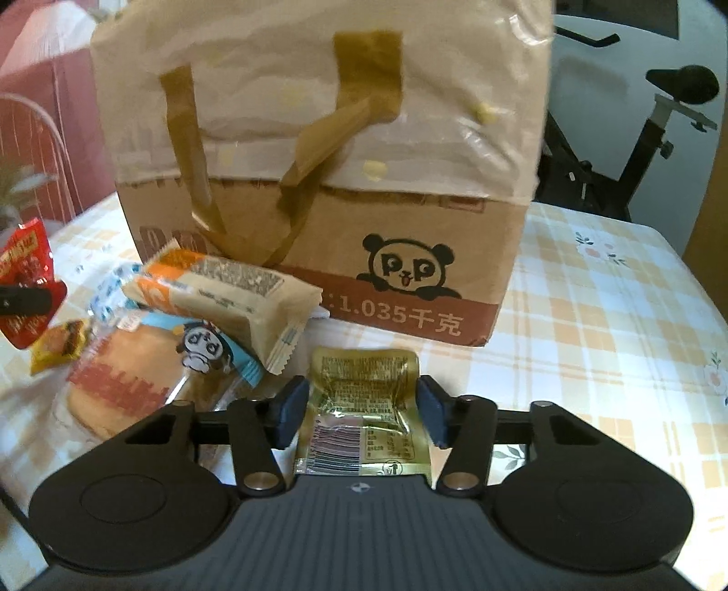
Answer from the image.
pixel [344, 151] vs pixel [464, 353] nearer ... Pixel [344, 151]
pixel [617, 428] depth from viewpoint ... 0.136 m
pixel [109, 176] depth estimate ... 0.491 m
